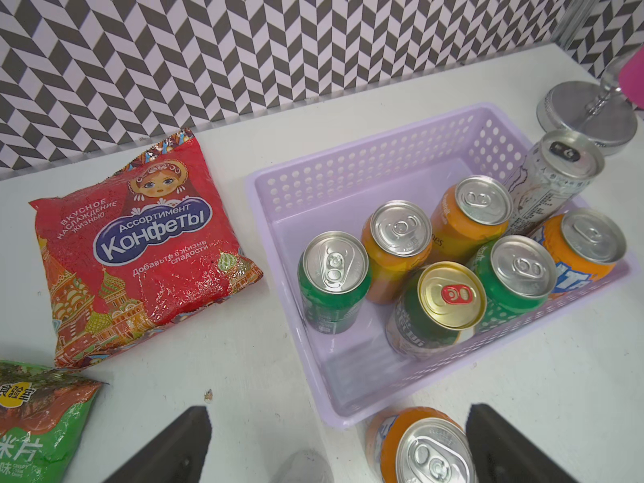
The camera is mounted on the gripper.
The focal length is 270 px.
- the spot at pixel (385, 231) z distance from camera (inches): 9.7
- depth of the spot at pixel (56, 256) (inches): 11.7
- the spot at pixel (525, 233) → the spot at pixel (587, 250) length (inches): 2.5
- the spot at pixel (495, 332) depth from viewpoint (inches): 10.1
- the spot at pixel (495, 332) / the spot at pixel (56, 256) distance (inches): 18.3
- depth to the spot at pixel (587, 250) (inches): 9.3
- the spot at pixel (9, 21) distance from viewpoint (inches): 12.5
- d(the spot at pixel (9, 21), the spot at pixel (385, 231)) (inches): 18.2
